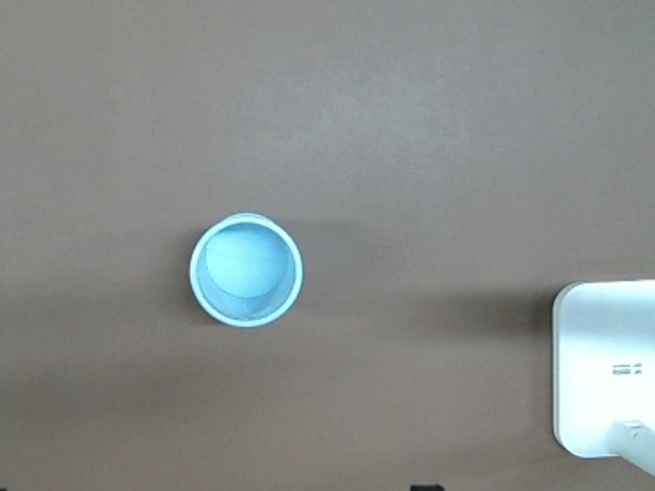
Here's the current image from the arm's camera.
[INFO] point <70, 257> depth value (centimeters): 61.9
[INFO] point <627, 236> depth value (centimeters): 66.5
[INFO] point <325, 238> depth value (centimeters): 64.0
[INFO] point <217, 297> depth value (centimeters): 59.7
